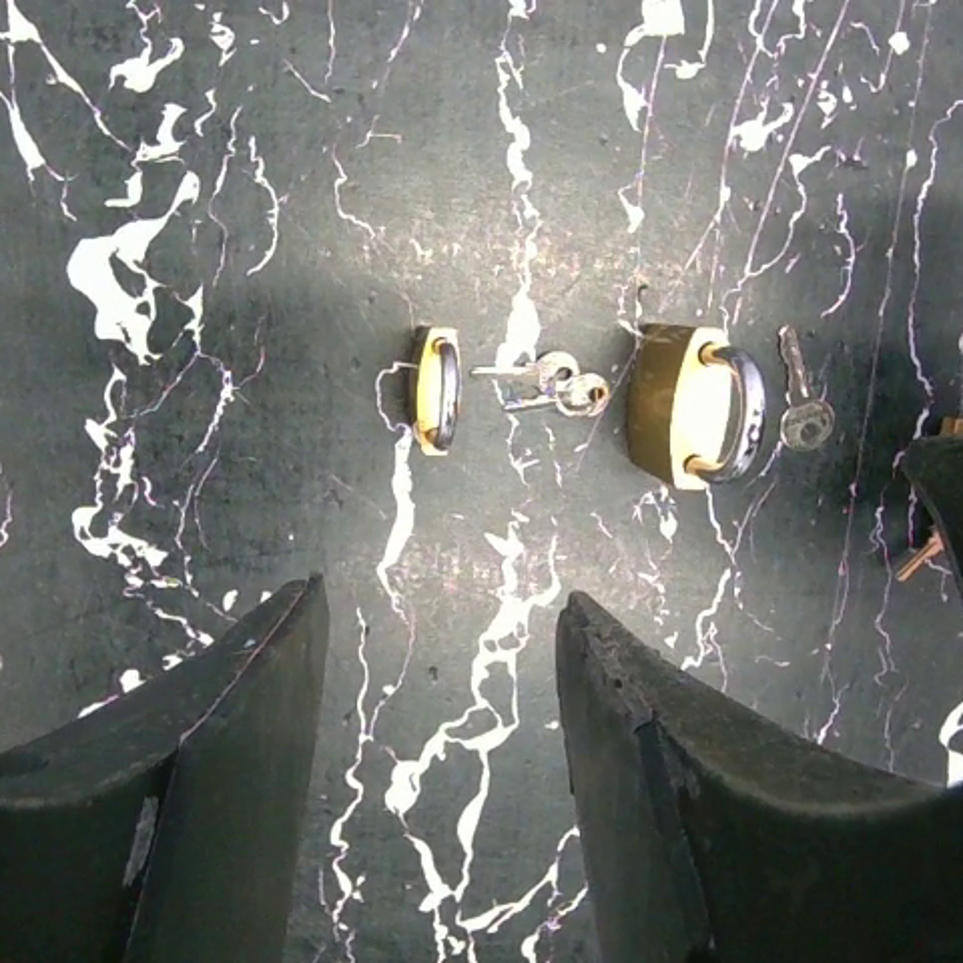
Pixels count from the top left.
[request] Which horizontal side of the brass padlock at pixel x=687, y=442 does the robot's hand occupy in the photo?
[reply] Left.
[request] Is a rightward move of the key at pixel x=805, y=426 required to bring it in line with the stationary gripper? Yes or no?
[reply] No.
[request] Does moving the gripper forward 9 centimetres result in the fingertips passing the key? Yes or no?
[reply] No.
